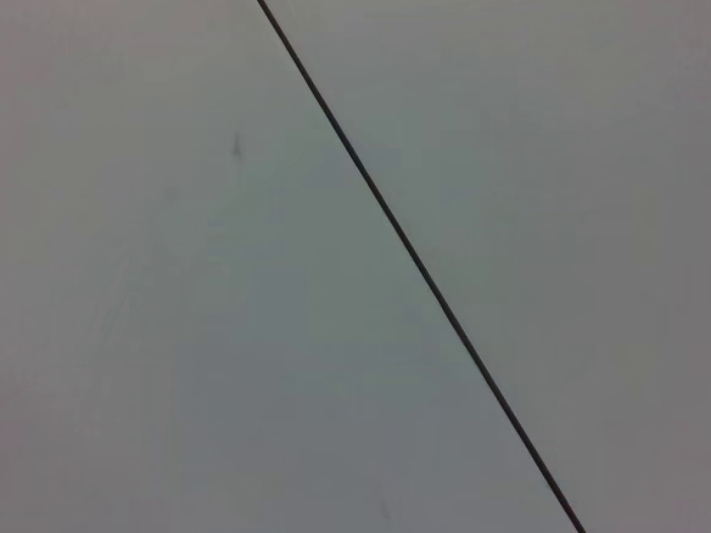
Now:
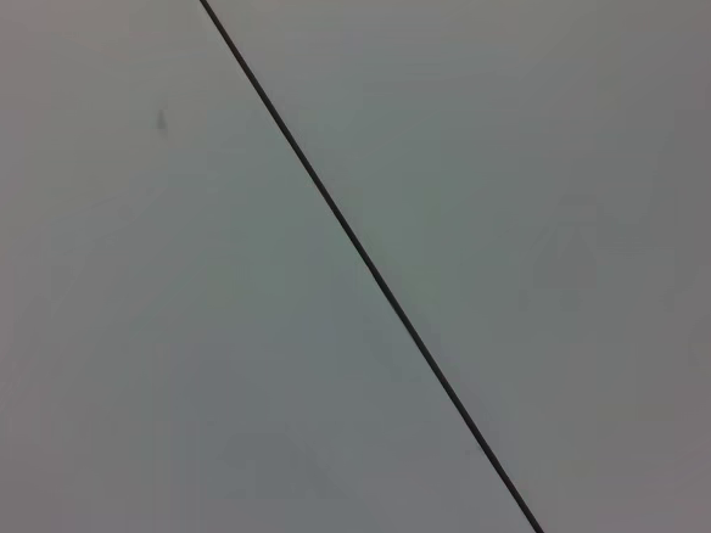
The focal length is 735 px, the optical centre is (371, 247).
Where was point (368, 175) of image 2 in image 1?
[437, 205]
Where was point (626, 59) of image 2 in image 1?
[705, 90]
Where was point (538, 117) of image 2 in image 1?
[612, 149]
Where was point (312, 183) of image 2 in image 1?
[381, 211]
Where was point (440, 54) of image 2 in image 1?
[512, 84]
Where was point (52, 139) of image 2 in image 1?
[134, 164]
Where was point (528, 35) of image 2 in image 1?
[603, 66]
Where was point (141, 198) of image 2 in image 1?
[216, 224]
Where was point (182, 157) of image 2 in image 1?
[255, 184]
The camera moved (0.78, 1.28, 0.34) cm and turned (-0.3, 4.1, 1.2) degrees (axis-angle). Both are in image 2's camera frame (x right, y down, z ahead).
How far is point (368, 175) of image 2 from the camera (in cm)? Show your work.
Match in image 1: (437, 205)
Lens distortion: small
Corrected for the turn = (437, 205) rotated by (0.3, -4.1, -1.2) degrees = (383, 200)
Parallax in y = 200 − 175 = 25 px
Pixels from centre = 200 − 247 = -47 px
Depth = (focal length × move down − pixels from centre × move ahead) / parallax = (735 × 1.28 − (-47) × 0.34) / 25 = (940.8 − (-15.98)) / 25 = 956.78 / 25 = 38.3 cm
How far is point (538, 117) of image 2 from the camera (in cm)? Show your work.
Match in image 1: (612, 149)
Lens distortion: small
Corrected for the turn = (612, 149) rotated by (0.3, -4.1, -1.2) degrees = (553, 143)
Parallax in y = 143 − 117 = 26 px
Pixels from centre = 143 − 247 = -104 px
Depth = (focal length × move down − pixels from centre × move ahead) / parallax = (735 × 1.28 − (-104) × 0.34) / 26 = (940.8 − (-35.36)) / 26 = 976.16 / 26 = 37.5 cm
